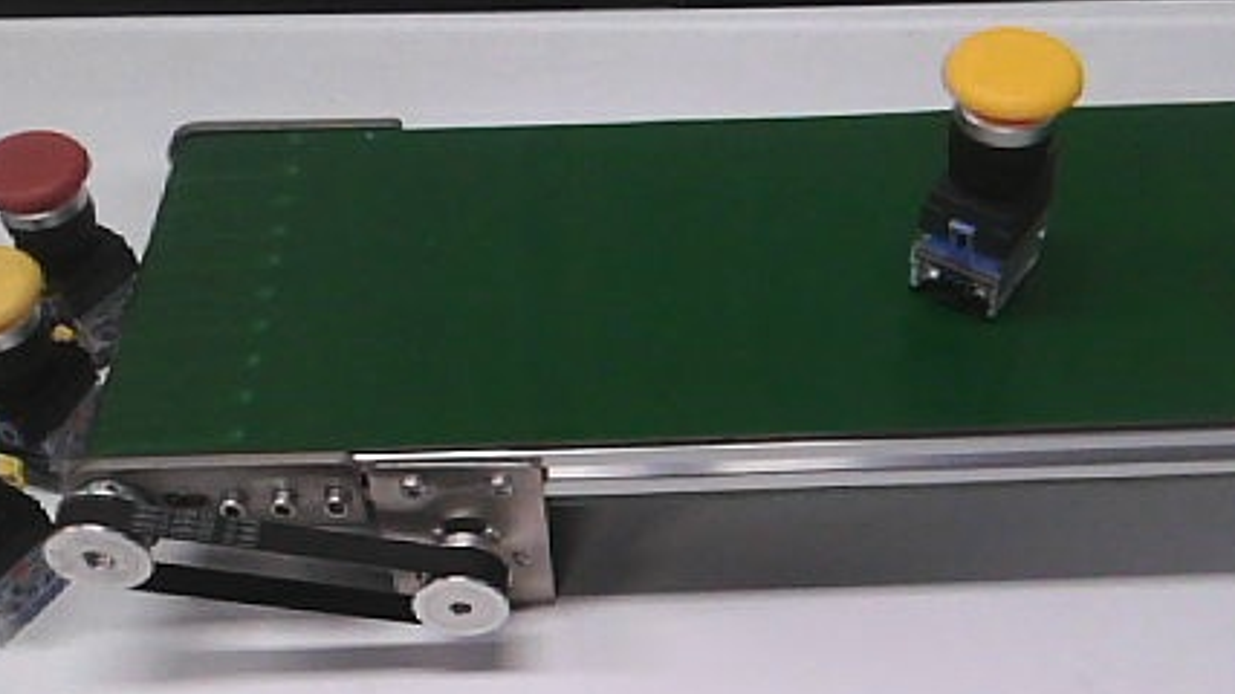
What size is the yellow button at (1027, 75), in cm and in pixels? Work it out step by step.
True span ≈ 3.8 cm
Edges: (944, 75), (1083, 75)
Span in the image = 1083 − 944 = 139 px
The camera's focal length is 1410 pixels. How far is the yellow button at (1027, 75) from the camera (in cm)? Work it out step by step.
Depth = focal length × true span / span in the image = 1410 × 3.8 / 139 = 38.5 cm
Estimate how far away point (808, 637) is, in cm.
44.6
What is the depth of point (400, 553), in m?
0.402
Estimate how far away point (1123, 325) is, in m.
0.428
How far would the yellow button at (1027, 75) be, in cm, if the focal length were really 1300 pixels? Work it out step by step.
Depth = focal length × true span / span in the image = 1300 × 3.8 / 139 = 35.5 cm
